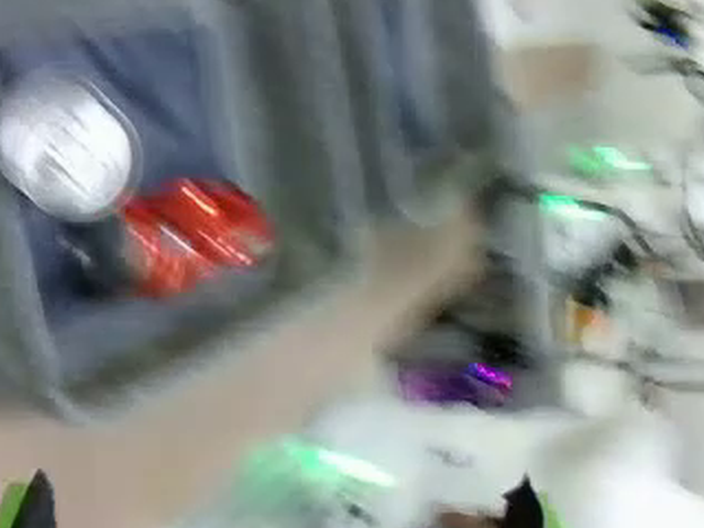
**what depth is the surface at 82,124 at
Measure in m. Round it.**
0.30 m

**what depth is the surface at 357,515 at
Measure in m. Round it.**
0.92 m

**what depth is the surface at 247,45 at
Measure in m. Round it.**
0.55 m

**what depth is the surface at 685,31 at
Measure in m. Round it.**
1.82 m

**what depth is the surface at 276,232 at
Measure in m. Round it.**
0.58 m

